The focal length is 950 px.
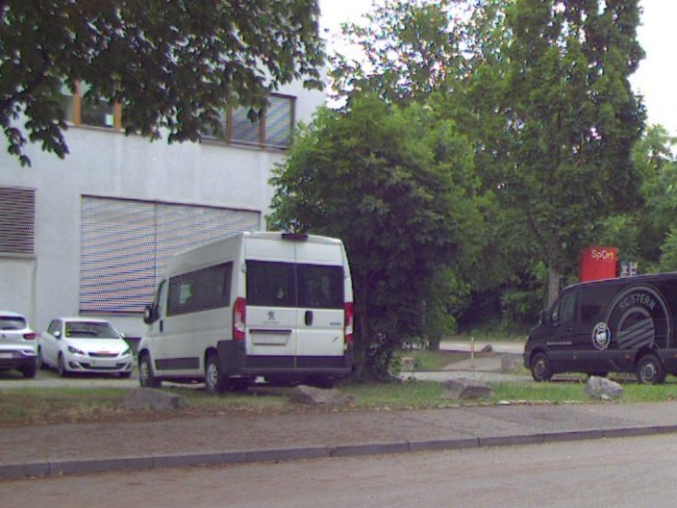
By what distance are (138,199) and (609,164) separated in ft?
47.8

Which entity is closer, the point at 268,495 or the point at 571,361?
the point at 268,495

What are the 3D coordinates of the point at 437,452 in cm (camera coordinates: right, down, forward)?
(110, 212, 1033)

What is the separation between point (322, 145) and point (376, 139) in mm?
2033

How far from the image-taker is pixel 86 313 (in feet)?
85.9

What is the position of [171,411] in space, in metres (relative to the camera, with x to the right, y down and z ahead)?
(-2.13, 1.96, 12.25)

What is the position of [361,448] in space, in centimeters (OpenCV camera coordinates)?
(26, 213, 1067)

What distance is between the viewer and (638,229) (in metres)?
63.9

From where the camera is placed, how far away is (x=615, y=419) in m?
12.5

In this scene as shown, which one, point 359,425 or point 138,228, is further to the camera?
point 138,228

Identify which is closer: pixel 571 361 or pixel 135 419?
pixel 135 419

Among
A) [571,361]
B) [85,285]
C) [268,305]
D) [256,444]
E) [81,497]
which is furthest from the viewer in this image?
[85,285]

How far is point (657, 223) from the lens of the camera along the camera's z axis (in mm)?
62887

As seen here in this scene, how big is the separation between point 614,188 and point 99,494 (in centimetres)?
2366

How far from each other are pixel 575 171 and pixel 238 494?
802 inches

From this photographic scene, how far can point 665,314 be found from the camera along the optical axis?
18.7 metres

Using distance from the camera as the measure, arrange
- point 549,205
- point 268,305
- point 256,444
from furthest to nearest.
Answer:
point 549,205, point 268,305, point 256,444

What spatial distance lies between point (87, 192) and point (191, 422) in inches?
752

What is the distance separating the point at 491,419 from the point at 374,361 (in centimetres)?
695

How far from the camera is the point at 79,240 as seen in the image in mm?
29209

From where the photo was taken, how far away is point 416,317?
19211mm

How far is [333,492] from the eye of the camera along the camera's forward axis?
8094 millimetres

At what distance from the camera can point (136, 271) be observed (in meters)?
29.9
